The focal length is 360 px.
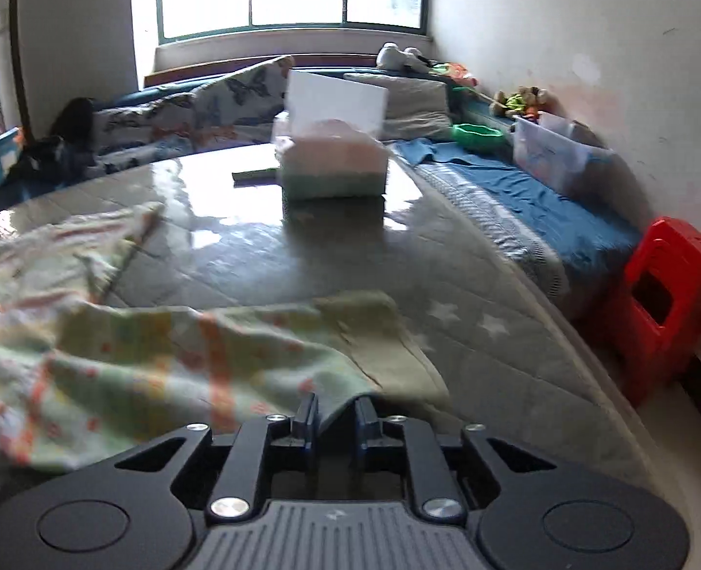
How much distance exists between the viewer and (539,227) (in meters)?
1.05

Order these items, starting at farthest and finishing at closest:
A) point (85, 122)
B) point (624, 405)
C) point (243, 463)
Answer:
point (85, 122)
point (624, 405)
point (243, 463)

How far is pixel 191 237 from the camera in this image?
321mm

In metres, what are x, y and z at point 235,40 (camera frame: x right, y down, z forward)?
(-0.786, -1.771, 2.055)

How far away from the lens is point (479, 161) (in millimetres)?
1513

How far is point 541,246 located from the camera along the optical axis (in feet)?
3.15

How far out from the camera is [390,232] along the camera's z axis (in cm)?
33.5

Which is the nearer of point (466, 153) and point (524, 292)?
point (524, 292)

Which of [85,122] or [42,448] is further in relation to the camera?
[85,122]

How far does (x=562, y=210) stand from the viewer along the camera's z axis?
3.830 ft

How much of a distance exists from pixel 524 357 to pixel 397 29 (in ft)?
10.01

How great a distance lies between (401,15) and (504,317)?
3.08 metres

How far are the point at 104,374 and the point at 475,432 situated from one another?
0.20 metres

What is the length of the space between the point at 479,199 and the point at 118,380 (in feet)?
4.01

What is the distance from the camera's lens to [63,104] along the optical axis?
1424mm

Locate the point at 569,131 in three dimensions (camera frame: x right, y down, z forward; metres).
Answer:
(0.920, -0.663, 1.217)

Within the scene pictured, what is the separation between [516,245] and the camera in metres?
0.96

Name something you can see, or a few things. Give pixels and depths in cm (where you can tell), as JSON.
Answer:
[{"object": "red stool", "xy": [667, 299]}, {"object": "sleeve", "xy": [238, 347], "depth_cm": 19.7}]
